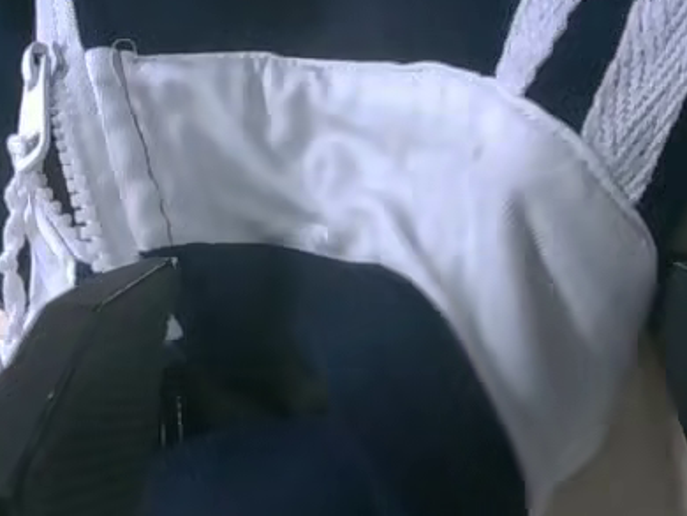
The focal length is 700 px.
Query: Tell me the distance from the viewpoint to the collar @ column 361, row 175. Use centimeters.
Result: 10.4 cm
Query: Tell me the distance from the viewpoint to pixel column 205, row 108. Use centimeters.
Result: 11.3 cm
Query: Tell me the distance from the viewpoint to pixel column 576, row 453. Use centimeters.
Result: 8.9 cm
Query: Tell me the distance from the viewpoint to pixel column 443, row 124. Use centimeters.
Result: 9.3 cm
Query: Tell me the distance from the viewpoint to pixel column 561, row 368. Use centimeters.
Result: 8.4 cm
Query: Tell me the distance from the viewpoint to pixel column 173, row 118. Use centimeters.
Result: 11.5 cm
